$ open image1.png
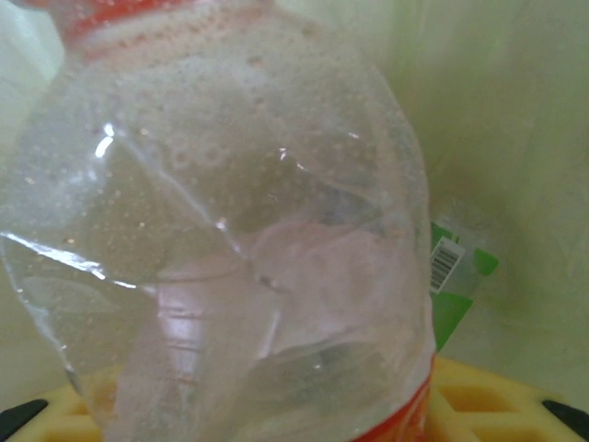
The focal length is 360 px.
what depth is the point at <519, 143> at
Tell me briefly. Somewhere near 16.6 centimetres.
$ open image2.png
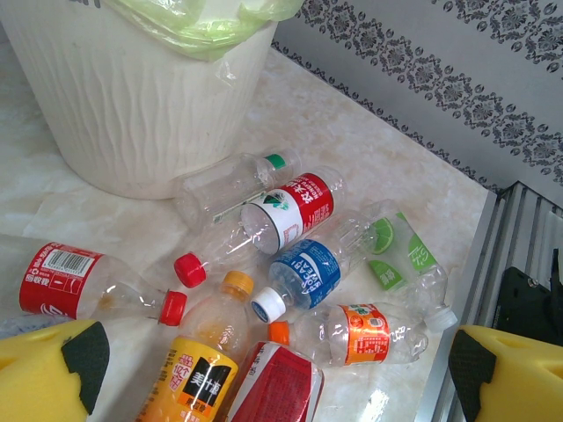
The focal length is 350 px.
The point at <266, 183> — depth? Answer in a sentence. It's 41.4 centimetres away.
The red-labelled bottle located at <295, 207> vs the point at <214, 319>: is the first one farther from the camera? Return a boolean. true
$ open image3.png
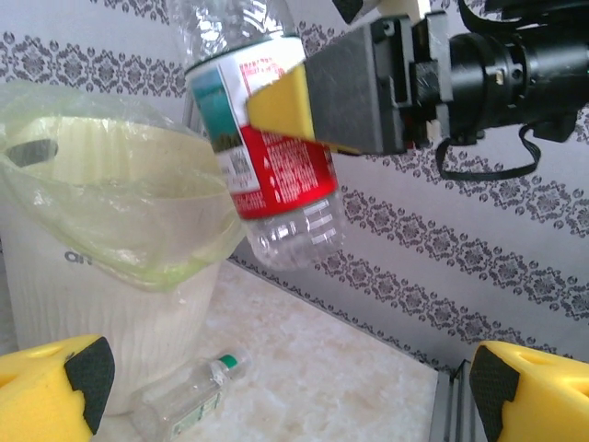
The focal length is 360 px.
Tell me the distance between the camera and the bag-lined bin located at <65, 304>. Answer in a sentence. It's 34.2 centimetres away.
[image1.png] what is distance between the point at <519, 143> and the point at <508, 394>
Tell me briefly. Around 13.8 centimetres, point to point.
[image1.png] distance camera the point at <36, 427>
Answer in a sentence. It's roughly 5.6 centimetres from the lens.
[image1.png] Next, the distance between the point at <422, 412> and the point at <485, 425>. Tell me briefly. 1.1 centimetres or so.
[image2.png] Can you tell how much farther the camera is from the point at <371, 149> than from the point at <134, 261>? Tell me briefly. Estimated 20.5 centimetres.
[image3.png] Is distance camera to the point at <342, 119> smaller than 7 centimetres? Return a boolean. false
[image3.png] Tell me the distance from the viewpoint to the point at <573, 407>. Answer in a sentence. That's 6.2 centimetres.
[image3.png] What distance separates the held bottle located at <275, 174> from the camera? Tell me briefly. Somewhere near 19.6 centimetres.
